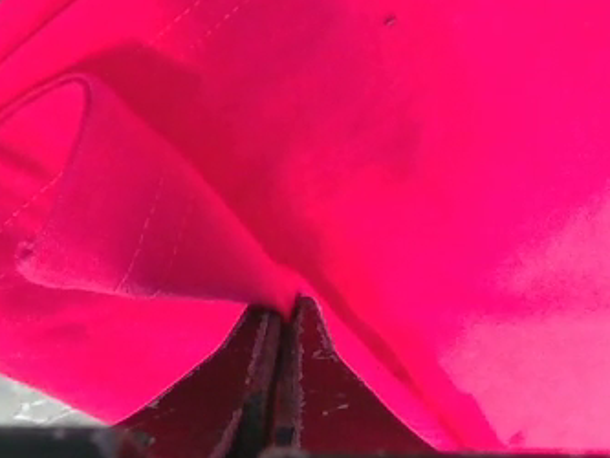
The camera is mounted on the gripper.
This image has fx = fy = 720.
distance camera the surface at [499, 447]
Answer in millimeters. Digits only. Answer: 289
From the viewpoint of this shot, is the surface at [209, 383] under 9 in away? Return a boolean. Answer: true
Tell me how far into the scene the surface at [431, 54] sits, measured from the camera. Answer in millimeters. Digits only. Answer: 145
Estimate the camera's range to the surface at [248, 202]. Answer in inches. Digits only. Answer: 6.5
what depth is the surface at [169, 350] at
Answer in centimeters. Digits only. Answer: 19.2
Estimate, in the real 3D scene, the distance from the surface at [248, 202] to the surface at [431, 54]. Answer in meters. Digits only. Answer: 0.053
